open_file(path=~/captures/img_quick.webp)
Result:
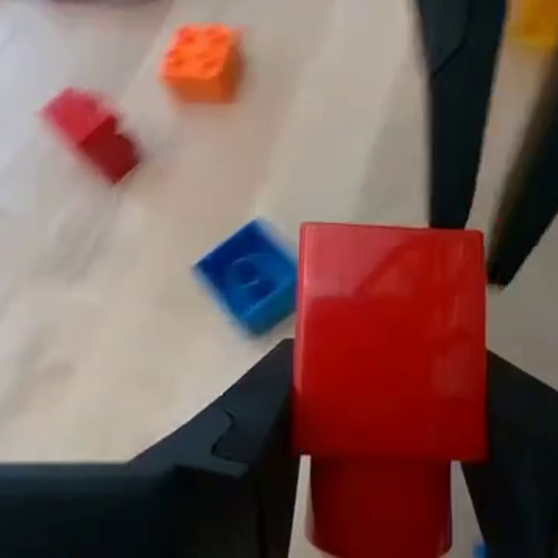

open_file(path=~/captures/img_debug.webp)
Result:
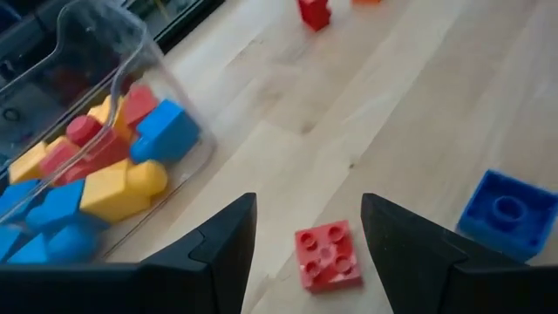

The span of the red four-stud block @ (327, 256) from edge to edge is 3.2 cm.
